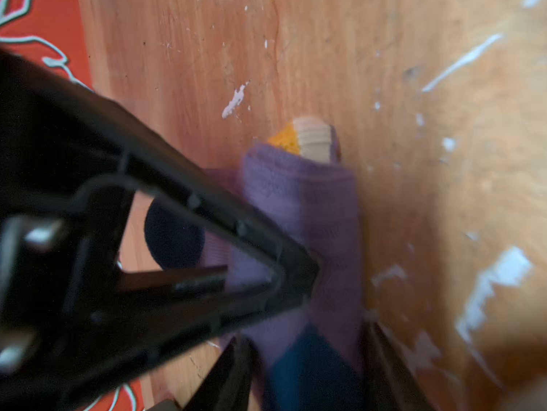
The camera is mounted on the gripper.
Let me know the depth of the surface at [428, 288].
8 centimetres.
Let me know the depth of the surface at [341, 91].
9 centimetres.
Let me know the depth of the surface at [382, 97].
8 centimetres.
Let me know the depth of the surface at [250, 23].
12 centimetres.
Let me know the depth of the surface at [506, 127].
6 centimetres.
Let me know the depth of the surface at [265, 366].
9 centimetres.
